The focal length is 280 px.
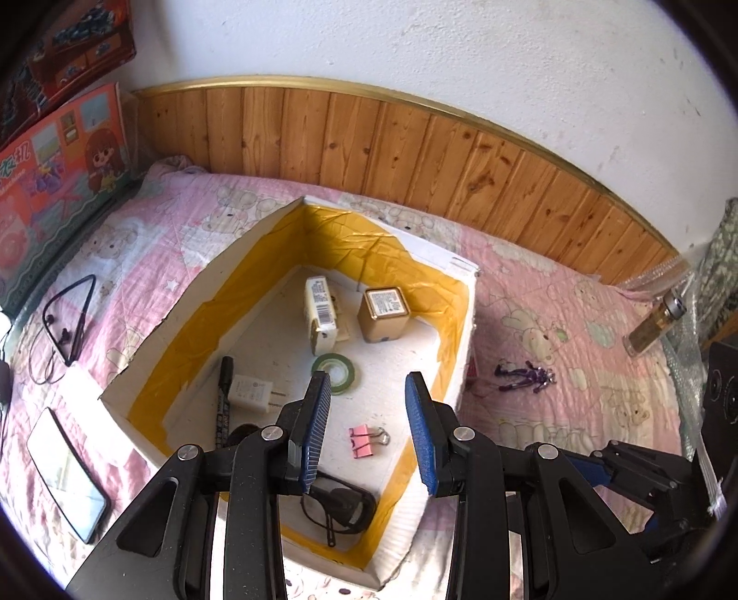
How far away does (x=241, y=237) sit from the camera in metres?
0.252

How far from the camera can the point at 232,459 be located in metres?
0.070

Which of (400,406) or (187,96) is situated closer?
(400,406)

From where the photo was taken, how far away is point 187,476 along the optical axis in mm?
55

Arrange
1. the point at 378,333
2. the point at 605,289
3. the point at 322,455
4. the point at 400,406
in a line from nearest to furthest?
the point at 322,455
the point at 400,406
the point at 378,333
the point at 605,289

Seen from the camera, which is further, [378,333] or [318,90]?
[318,90]

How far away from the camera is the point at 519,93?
343mm

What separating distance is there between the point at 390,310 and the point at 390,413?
11.5cm

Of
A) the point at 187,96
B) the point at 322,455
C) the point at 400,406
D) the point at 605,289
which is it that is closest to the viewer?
the point at 322,455

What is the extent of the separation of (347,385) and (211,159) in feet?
1.902

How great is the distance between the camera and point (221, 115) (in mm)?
438

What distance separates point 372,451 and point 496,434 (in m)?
0.155

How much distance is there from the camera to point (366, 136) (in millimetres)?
464

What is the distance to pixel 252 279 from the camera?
0.300 m

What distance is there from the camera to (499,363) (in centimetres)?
36.1

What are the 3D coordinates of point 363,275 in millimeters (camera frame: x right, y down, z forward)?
(-3, -39, 371)

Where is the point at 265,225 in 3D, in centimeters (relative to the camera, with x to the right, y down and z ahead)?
(-10.5, -8.6, 28.1)

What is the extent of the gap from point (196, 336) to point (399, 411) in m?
0.225

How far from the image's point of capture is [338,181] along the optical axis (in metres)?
0.542

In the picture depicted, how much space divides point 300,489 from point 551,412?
1.289 feet

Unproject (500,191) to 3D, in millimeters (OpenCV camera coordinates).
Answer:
(273, -230, 496)

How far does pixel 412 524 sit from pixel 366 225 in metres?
0.286

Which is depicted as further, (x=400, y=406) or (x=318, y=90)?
(x=318, y=90)
